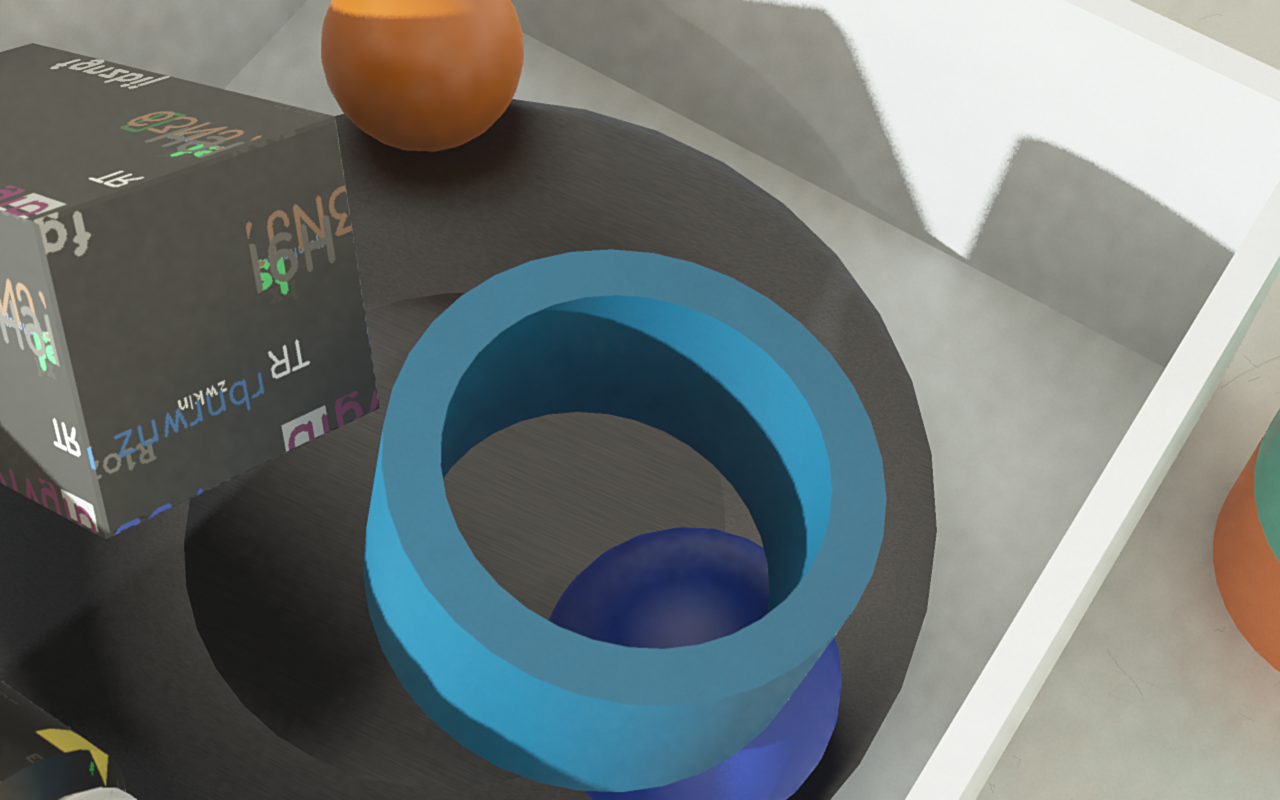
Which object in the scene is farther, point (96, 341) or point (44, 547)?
point (44, 547)

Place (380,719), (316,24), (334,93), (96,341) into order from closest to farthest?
(96,341) < (380,719) < (334,93) < (316,24)

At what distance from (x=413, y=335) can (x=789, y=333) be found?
6.55 inches

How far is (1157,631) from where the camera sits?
19.06 inches

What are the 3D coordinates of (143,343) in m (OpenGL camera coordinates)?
(-0.095, 0.011, -0.364)

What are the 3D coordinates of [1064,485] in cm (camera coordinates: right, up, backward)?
(11.2, -2.3, -50.1)

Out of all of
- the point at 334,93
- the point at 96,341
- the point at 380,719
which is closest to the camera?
the point at 96,341

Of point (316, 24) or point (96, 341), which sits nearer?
point (96, 341)

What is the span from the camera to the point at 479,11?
1.600 ft

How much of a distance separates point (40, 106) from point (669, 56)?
193 millimetres

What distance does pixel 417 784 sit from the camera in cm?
46.1

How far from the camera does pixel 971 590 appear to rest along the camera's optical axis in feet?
1.598

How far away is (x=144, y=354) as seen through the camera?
36.4cm

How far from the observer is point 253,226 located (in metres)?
0.376

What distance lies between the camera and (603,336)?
39.2 centimetres

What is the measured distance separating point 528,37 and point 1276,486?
26.0cm

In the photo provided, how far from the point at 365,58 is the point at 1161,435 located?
226 mm

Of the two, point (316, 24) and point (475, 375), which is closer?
point (475, 375)

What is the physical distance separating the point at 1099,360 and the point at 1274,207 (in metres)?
0.121

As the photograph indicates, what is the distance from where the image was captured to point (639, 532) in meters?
0.492

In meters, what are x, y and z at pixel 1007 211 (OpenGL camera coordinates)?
(0.098, 0.050, -0.504)

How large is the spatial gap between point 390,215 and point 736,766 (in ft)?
0.671

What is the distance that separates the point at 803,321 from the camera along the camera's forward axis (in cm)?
50.5
